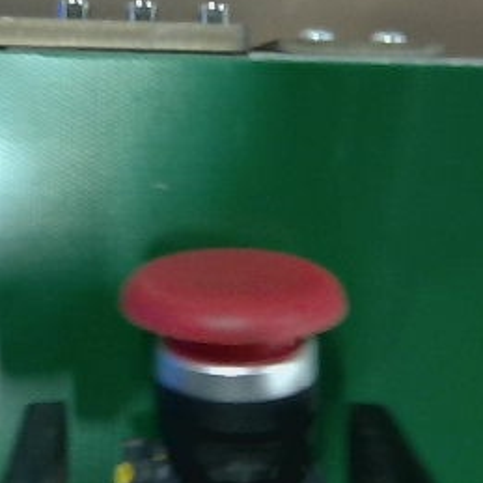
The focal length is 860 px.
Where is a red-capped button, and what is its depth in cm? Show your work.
Position in the image: (215, 295)
Opposite edges: (122, 297), (345, 297)
Span in the image = 345 - 122 = 223 px
Physical span ~ 4.1 cm
Depth = focal length * physical span / span in the image = 860 * 4.1 / 223 = 15.8 cm
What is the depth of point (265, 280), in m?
0.160
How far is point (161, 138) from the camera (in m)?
0.176
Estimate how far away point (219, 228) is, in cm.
17.8
